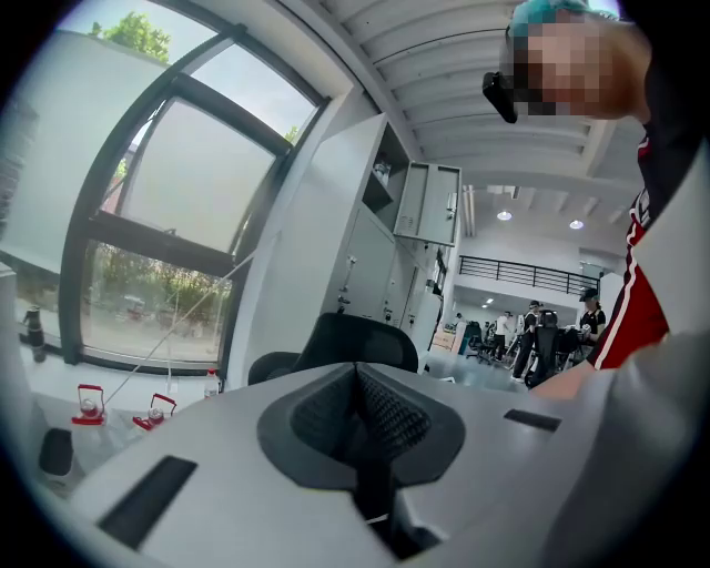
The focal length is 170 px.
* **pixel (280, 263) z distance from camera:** 65.3 centimetres
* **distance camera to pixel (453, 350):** 451.3 centimetres
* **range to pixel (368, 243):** 56.7 centimetres
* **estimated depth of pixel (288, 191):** 81.8 centimetres
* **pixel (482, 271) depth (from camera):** 555.7 centimetres
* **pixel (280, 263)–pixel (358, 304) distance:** 36.5 centimetres
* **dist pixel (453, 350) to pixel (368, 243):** 535.9 centimetres
